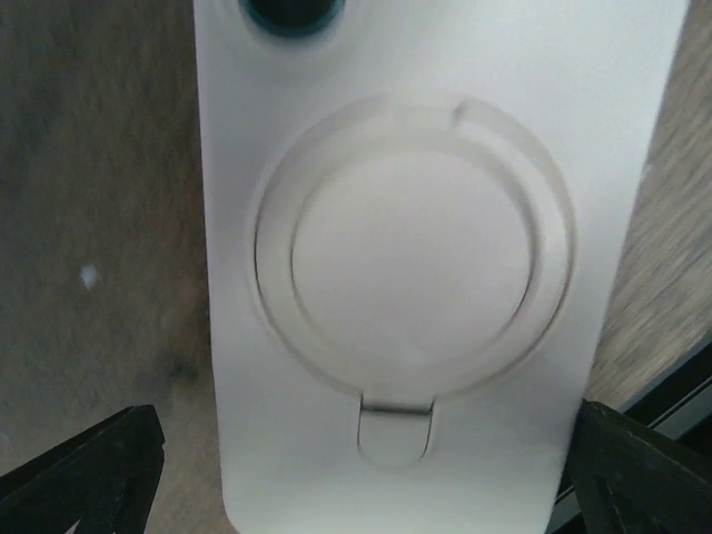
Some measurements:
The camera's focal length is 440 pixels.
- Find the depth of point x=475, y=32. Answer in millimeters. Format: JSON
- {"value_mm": 65}
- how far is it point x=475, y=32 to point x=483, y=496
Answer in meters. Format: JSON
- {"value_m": 0.086}
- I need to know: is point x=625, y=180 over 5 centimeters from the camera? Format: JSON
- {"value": true}
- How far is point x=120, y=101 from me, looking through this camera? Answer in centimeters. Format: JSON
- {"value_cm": 8.3}
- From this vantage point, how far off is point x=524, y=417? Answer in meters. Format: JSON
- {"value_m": 0.084}
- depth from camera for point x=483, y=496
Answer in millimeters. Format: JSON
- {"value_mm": 90}
